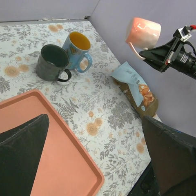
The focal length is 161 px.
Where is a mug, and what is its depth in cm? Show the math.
Pixel: (144, 30)
Edge pixels: (126, 32), (155, 43)
Size in pixels = sqrt((155 - 126)^2 + (43 - 32)^2) = 31 px
Actual size ≈ 9.6 cm
Depth = focal length * actual size / size in pixels = 161 * 9.6 / 31 = 49.9 cm
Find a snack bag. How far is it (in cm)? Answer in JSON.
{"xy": [136, 88], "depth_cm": 68.4}
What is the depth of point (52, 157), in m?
0.424
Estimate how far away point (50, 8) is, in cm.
65.4
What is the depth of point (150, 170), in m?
0.595
